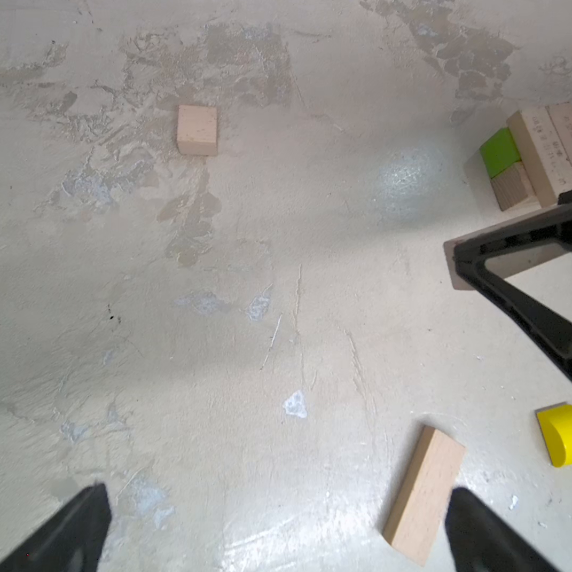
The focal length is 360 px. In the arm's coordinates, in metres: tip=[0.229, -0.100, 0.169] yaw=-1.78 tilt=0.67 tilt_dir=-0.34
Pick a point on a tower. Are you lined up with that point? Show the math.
Tower: at (545, 146)
Spot straight below the gripper: (250, 394)
Error right in the image ≈ 0.224 m
Error up in the image ≈ 0.170 m
Image right, in the arm's axes = (cos(yaw), sin(yaw)) = (cos(-1.78), sin(-1.78)) = (-0.208, -0.978)
Image up, in the arm's axes = (-sin(yaw), cos(yaw)) = (0.978, -0.208)
Move = error right × image right + error up × image up = 0.224 × (-0.208, -0.978) + 0.170 × (0.978, -0.208) = (0.120, -0.254) m
Goal = tip + move = (0.229, -0.100) + (0.120, -0.254) = (0.349, -0.354) m
Distance to move = √(0.120² + (-0.254)²) = 0.281 m
Lined up (within 0.02 m)? 0.281 ≥ 0.02, so no
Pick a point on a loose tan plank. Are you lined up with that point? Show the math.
Loose tan plank: at (424, 493)
Spot straight below the gripper: (250, 394)
Error right in the image ≈ 0.114 m
Error up in the image ≈ -0.059 m
Image right, in the arm's axes = (cos(yaw), sin(yaw)) = (cos(-1.78), sin(-1.78)) = (-0.208, -0.978)
Image up, in the arm's axes = (-sin(yaw), cos(yaw)) = (0.978, -0.208)
Move = error right × image right + error up × image up = 0.114 × (-0.208, -0.978) + (-0.059) × (0.978, -0.208) = (-0.081, -0.099) m
Goal = tip + move = (0.229, -0.100) + (-0.081, -0.099) = (0.148, -0.199) m
Distance to move = √((-0.081)² + (-0.099)²) = 0.128 m
Lined up (within 0.02 m)? 0.128 ≥ 0.02, so no
